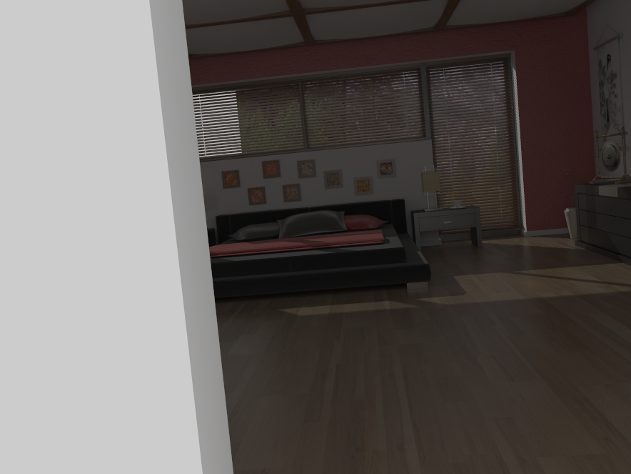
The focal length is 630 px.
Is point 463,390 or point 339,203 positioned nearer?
point 463,390

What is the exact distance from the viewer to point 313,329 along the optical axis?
154 inches

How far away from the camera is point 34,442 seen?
107 centimetres

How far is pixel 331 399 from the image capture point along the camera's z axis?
2.70 meters

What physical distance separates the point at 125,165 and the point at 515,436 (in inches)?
68.1

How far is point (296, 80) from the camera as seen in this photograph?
24.5 feet

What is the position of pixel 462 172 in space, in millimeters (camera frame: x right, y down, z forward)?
(1733, -760, 7479)

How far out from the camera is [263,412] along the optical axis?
8.61 ft

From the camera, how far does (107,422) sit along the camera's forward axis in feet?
3.47

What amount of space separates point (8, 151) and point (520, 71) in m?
6.89

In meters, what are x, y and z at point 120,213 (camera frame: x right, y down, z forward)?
(-0.31, -0.04, 1.02)

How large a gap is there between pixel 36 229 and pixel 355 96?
6.72m

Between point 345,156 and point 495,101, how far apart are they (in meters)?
1.86

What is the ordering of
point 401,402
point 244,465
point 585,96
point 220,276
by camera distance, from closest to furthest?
point 244,465 < point 401,402 < point 220,276 < point 585,96

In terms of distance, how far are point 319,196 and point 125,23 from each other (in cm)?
632

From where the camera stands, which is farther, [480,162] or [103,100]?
[480,162]

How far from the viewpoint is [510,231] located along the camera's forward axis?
7.48 m

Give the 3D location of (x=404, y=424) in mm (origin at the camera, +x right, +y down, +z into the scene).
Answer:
(330, 695, 2368)

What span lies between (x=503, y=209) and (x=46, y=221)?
6.94 meters

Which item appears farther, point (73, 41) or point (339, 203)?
point (339, 203)

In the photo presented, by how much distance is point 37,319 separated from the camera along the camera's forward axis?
1.05m

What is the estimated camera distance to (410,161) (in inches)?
283

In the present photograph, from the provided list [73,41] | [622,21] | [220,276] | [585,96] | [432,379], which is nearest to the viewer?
[73,41]
